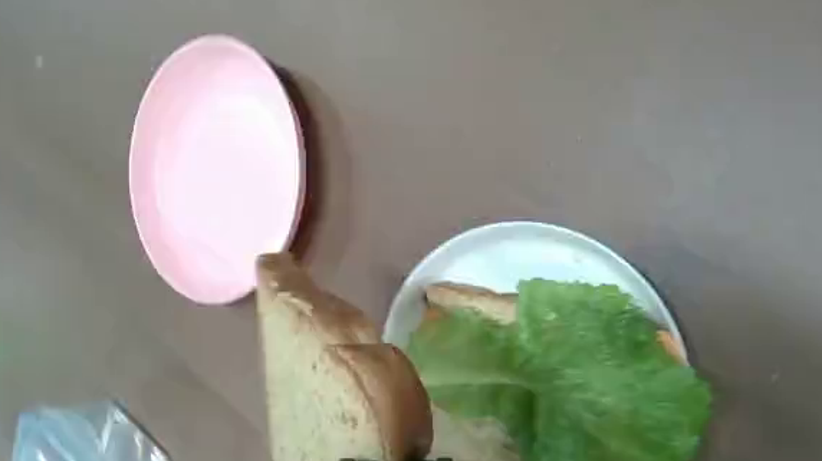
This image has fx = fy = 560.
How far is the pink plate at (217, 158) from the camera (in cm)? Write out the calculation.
True size ≈ 19.9 cm
Opposite edges: (216, 36), (216, 303)
Size in pixels = 303 - 36 = 267 px
Distance from the camera = focal length · true size / size in pixels = 560 · 19.9 / 267 = 41.7 cm
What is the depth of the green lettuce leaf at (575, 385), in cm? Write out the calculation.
True size ≈ 9.4 cm
Opposite edges: (516, 442), (647, 317)
Size in pixels = √((647 - 516)² + (442 - 317)²) = 181 px
Distance from the camera = focal length · true size / size in pixels = 560 · 9.4 / 181 = 29.1 cm
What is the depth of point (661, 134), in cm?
28.4
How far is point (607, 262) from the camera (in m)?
0.291
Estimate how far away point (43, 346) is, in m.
0.640
